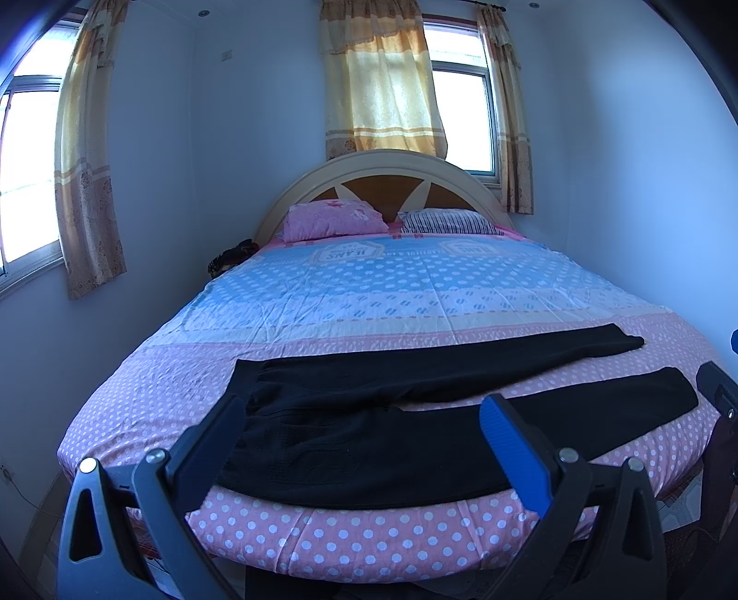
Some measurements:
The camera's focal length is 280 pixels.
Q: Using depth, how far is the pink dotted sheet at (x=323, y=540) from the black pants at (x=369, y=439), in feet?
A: Close to 0.5 ft.
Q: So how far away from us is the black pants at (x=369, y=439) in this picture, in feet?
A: Looks like 1.1 ft.
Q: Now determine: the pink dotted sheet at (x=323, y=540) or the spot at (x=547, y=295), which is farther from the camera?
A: I'd go with the spot at (x=547, y=295).
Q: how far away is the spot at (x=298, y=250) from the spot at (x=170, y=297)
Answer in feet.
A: About 3.2 ft apart.
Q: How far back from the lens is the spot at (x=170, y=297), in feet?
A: Roughly 5.1 ft.
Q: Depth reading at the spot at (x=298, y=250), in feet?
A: 4.5 ft or so.
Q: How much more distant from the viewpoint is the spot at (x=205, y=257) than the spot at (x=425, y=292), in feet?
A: It's 4.1 ft farther away.
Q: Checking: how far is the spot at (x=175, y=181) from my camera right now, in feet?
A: I'd say 5.0 ft.
